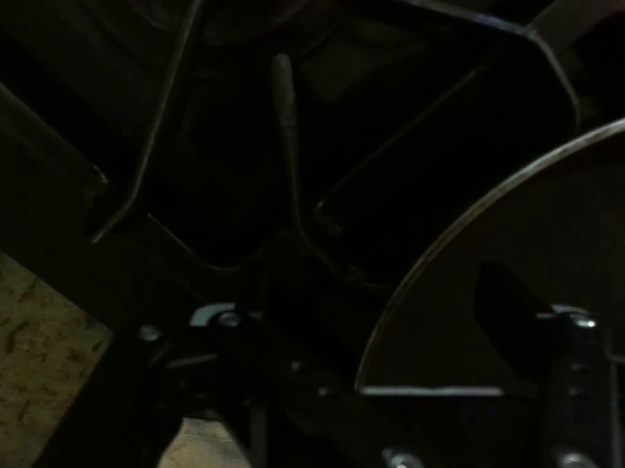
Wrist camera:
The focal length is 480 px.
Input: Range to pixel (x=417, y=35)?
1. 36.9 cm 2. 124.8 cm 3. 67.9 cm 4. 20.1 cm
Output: 4
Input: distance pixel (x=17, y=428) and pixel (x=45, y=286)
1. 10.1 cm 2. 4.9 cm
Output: 1
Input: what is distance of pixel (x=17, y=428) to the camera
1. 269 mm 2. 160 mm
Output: 1
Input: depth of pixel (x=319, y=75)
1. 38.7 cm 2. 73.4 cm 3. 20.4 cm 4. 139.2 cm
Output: 3
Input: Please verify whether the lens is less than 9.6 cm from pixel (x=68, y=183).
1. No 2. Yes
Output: 1
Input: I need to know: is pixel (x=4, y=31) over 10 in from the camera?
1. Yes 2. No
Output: 2
